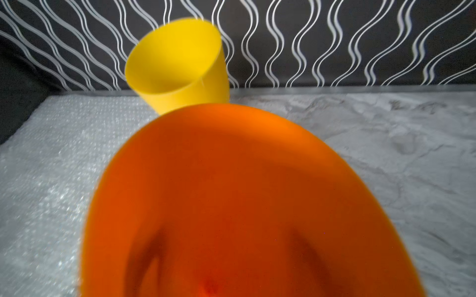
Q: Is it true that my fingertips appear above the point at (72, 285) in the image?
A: Yes.
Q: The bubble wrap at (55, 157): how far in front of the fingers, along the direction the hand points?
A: Roughly 8.5 inches.
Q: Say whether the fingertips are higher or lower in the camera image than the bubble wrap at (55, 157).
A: Lower.
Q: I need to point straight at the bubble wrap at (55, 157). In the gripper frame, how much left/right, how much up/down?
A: Left 13.7 inches / down 2.9 inches.
